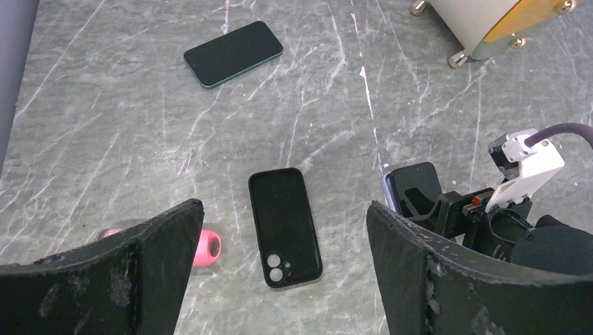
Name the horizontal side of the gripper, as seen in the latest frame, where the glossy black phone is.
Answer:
Right
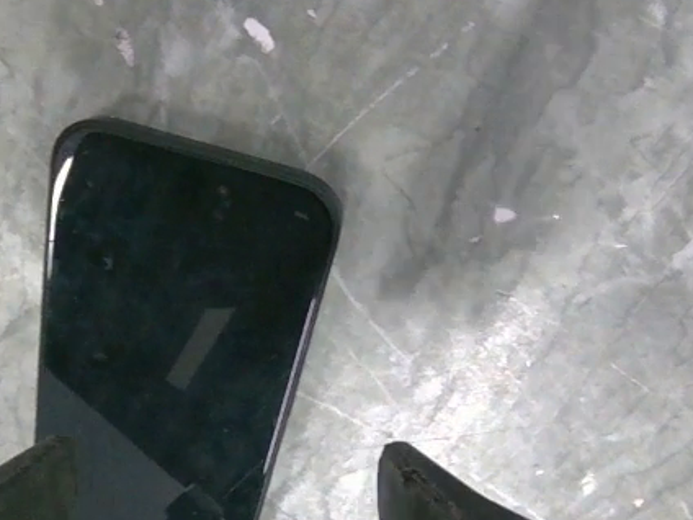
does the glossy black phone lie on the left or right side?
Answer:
Left
